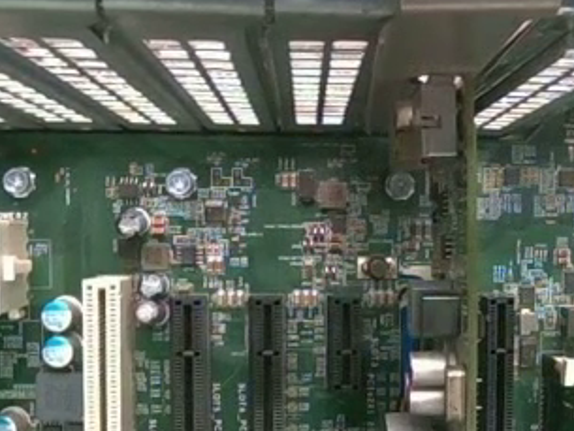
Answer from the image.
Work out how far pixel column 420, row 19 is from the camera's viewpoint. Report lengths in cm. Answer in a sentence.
It's roughly 9.8 cm from the lens.
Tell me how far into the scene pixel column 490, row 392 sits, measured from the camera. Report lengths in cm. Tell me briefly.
Depth: 19.3 cm.
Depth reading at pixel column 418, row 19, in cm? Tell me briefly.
9.8 cm, roughly.
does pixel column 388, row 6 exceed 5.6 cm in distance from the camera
Yes
